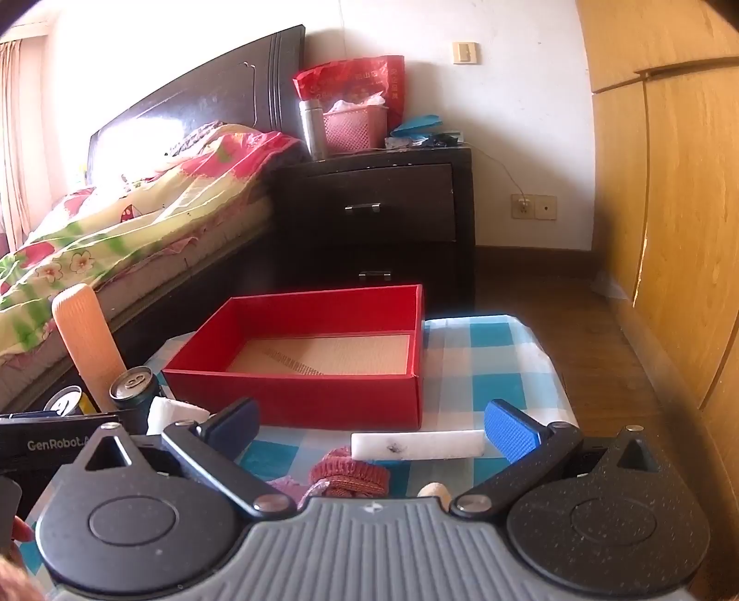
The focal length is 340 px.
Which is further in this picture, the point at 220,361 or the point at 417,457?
the point at 220,361

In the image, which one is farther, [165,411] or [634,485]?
[165,411]

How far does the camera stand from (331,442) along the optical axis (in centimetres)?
31.6

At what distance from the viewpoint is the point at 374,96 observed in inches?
34.91

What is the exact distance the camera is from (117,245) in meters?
0.483

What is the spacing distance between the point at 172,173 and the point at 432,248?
2.418ft

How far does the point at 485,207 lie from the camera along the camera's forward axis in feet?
3.640

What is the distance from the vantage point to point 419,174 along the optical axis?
747mm

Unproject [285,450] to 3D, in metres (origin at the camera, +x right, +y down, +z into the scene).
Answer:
(-0.085, 0.125, 0.314)

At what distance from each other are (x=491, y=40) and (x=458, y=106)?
0.941 feet

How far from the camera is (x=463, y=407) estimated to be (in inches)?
13.03

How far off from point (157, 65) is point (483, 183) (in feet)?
5.262

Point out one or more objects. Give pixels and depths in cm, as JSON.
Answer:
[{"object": "white strip", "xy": [416, 446], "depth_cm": 23.3}]

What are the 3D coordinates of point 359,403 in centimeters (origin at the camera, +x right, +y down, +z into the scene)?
(-1.2, 7.3, 30.6)

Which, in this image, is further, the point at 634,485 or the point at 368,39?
the point at 368,39

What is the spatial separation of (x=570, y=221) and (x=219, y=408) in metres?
1.196

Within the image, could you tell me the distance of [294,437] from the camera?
1.078 feet

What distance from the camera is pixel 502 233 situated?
1.135 metres
